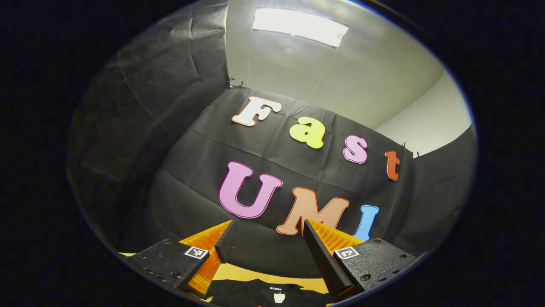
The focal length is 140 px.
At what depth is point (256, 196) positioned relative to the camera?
2.013 feet

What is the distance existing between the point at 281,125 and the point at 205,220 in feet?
2.46

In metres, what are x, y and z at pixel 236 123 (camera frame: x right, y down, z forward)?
(-0.226, -0.223, 0.817)

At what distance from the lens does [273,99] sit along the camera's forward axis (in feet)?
3.16

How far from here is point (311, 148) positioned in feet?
2.47

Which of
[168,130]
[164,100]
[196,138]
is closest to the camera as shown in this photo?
[164,100]

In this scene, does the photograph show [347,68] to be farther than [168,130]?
Yes

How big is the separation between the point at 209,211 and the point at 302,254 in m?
0.51

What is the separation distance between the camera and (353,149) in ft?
2.40

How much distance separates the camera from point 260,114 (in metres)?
0.87

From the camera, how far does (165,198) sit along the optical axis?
0.51 metres

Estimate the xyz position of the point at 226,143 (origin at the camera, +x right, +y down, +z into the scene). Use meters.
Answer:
(-0.264, -0.077, 0.745)

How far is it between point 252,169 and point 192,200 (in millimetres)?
364

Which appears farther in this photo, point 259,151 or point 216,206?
point 259,151

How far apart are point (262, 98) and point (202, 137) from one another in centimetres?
55.7

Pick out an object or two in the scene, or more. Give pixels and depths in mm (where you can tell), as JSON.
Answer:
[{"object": "black booth wall", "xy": [179, 140], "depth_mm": 709}, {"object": "black garment", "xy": [264, 294]}, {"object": "ceiling light", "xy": [300, 26]}, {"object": "wooden table", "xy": [252, 275]}]

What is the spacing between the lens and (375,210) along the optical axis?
1.795ft
